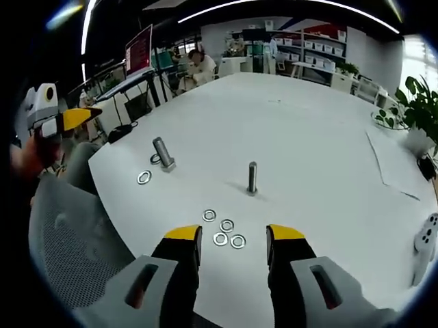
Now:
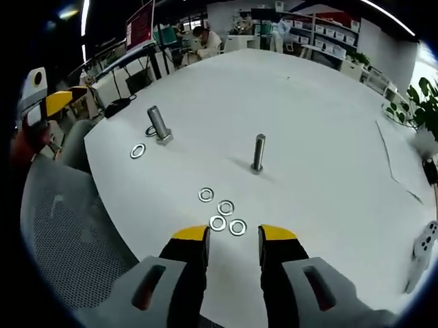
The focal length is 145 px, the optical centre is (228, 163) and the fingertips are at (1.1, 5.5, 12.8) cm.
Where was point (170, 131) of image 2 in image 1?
[173, 159]
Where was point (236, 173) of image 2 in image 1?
[234, 195]
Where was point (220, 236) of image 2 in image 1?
[222, 250]
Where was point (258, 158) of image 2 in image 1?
[252, 182]
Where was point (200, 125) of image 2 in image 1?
[200, 153]
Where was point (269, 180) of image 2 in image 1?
[264, 199]
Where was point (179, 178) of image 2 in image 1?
[184, 201]
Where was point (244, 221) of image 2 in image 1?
[243, 236]
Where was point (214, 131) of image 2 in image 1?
[213, 158]
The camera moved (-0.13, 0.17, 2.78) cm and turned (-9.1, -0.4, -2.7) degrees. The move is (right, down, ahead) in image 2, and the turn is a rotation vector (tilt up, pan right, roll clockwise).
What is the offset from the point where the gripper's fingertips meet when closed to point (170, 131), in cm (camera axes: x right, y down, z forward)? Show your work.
Same point in image 1: (173, 159)
Lens distortion: small
Without the rotation = (173, 159) rotated by (9.1, 0.4, 2.7) degrees = (174, 133)
Shift in x = 174 - 170 = 4 px, too small to triangulate
Estimated depth ≈ 24.0 cm
Right of the camera ≈ -10.2 cm
Down from the camera ≈ -5.7 cm
From the fingertips = (right, down, depth) - fingertips = (-10.2, -5.7, 24.0) - (1.1, 5.5, 12.8) = (-11.3, -11.2, 11.2) cm
Is that point where the fingertips would close? no
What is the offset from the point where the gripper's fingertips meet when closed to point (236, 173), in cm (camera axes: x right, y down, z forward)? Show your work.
Same point in image 1: (234, 195)
Lens distortion: small
Without the rotation = (234, 195) rotated by (9.1, 0.4, 2.7) degrees = (234, 172)
Shift in x = 234 - 236 = -2 px, too small to triangulate
Estimated depth ≈ 18.9 cm
Right of the camera = (x - centre x) · depth / focal length = (236 - 228) · 18.9 / 145 = 1.0 cm
Down from the camera = (y - centre y) · depth / focal length = (173 - 163) · 18.9 / 145 = 1.3 cm
From the fingertips = (right, down, depth) - fingertips = (1.0, 1.3, 18.9) - (1.1, 5.5, 12.8) = (-0.1, -4.2, 6.1) cm
Is that point where the fingertips would close? no
